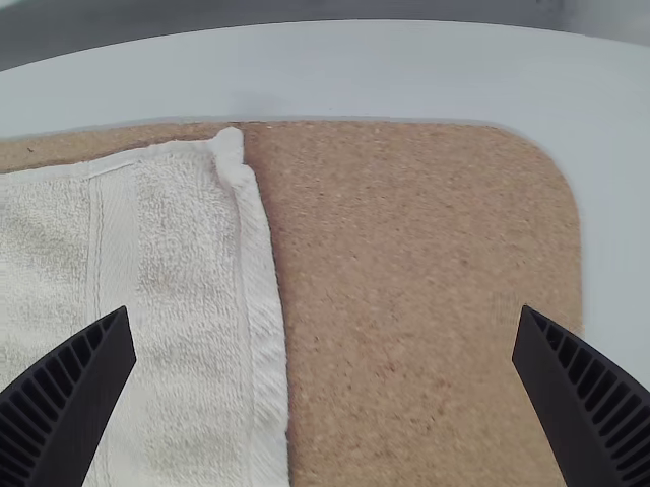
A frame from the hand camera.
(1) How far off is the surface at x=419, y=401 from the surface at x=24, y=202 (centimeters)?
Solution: 21.2
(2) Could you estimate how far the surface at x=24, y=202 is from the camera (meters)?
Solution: 0.245
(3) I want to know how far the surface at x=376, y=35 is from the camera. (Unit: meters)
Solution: 0.242
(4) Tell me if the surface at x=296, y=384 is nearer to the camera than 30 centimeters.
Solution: yep
